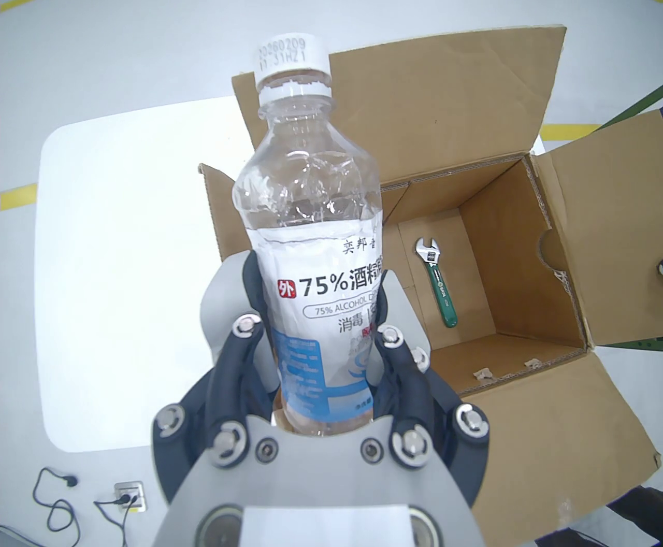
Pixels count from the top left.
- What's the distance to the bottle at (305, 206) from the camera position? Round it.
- 9 centimetres
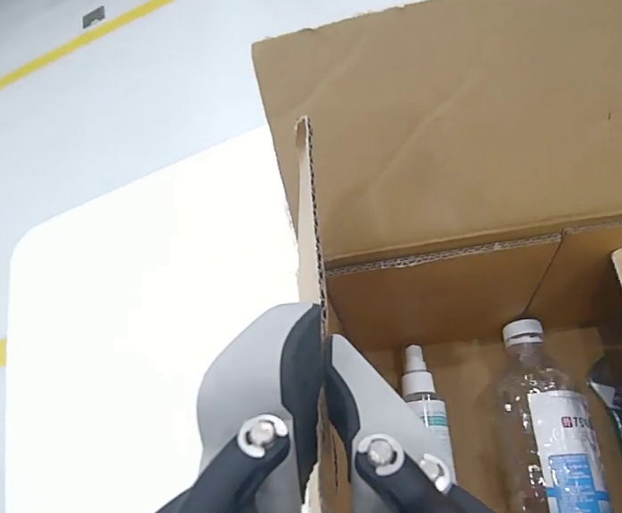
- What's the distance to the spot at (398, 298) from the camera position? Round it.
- 28 centimetres
